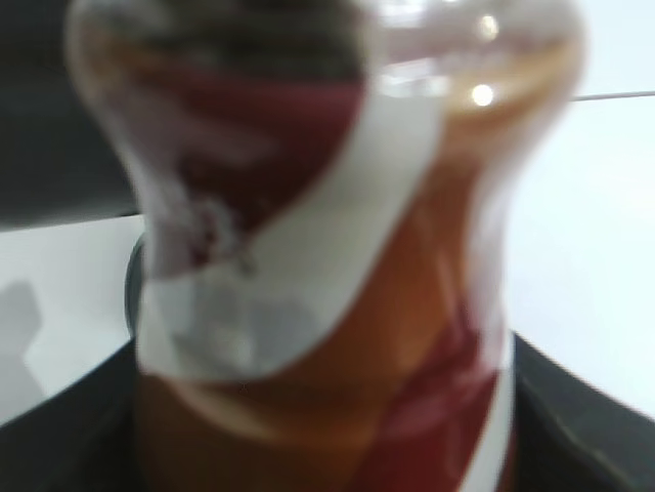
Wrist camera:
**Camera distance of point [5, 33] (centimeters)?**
12.0

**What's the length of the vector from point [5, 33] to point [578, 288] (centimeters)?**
27.6

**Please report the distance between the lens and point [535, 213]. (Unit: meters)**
0.291

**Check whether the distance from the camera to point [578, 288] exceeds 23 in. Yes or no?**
No

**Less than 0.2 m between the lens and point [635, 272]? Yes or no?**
No

